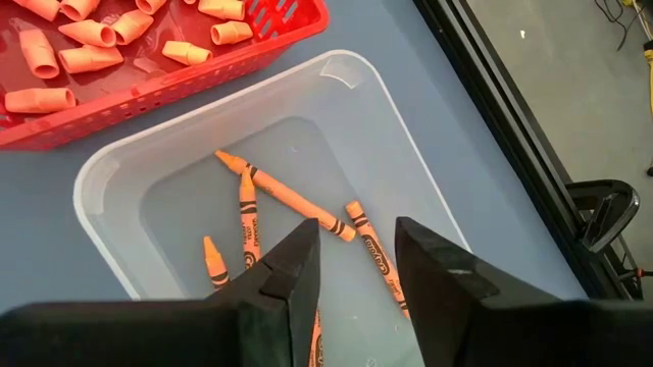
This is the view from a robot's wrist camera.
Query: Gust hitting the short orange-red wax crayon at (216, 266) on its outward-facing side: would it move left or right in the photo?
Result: right
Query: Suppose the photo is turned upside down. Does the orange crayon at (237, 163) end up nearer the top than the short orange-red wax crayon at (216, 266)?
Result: no
